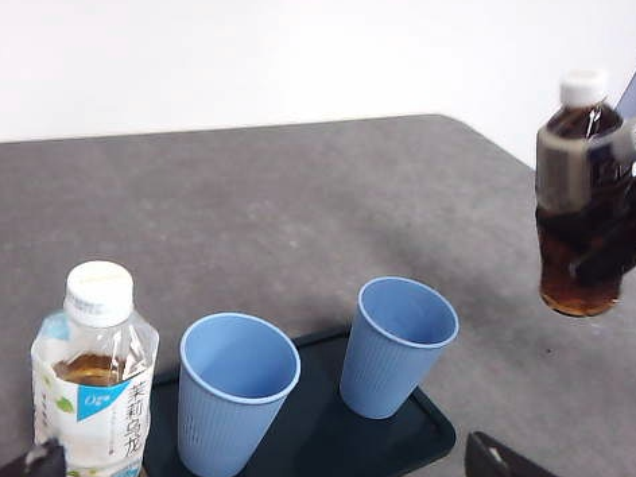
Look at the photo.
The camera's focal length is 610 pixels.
Query: How far must the fingertips go to be at the dark tea bottle near (574, 200)?
(A) 41 centimetres
(B) 25 centimetres
(C) 68 centimetres
(D) 113 centimetres
Result: A
